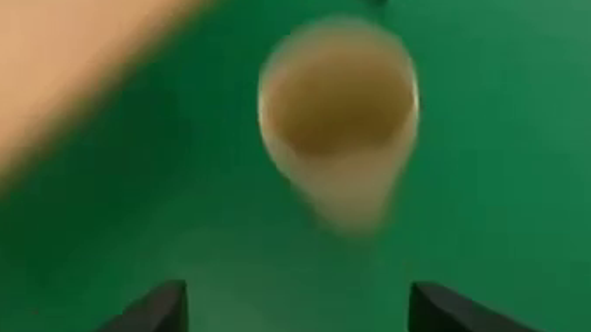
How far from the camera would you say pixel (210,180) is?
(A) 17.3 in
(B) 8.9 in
A
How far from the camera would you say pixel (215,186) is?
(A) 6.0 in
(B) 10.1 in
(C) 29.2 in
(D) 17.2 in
D
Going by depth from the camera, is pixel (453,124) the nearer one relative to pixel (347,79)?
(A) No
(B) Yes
A
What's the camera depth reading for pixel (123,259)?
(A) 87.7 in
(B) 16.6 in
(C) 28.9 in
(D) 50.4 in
B
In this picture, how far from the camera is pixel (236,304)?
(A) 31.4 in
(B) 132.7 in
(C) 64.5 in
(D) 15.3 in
D
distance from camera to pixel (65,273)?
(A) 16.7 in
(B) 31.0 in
A
